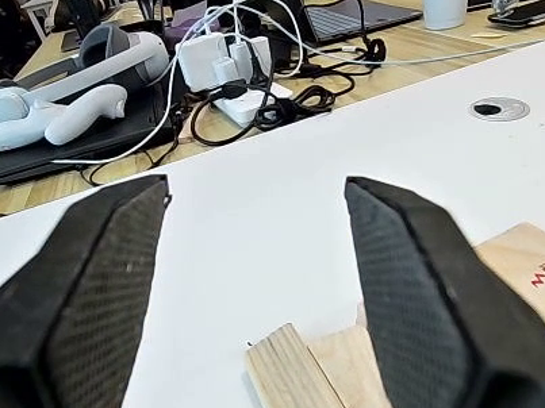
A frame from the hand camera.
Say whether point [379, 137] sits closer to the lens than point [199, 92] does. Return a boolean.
true
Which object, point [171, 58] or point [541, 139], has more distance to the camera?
point [171, 58]
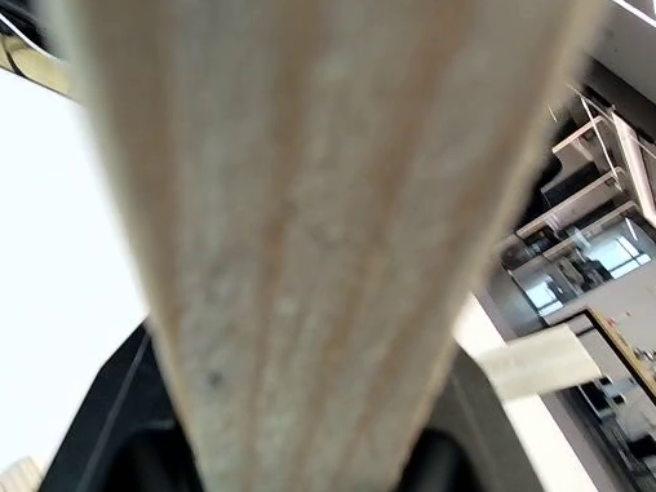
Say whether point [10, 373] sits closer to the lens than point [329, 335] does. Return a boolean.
false
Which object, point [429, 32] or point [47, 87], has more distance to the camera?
point [47, 87]
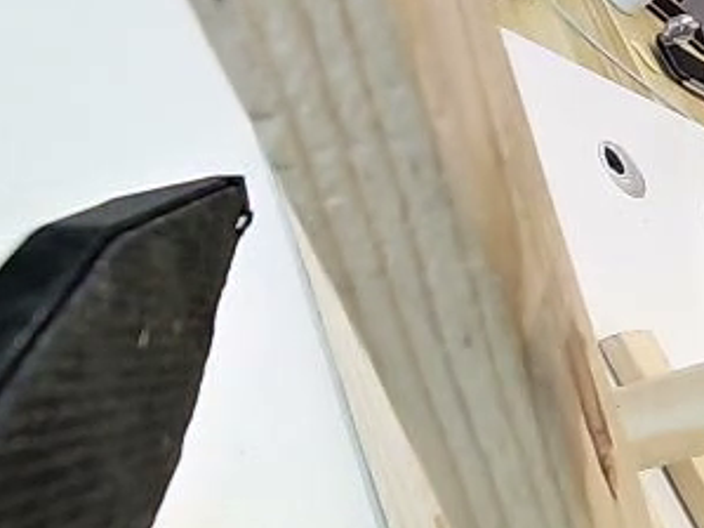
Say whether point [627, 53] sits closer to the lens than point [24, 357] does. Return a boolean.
false
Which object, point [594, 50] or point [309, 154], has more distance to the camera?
point [594, 50]
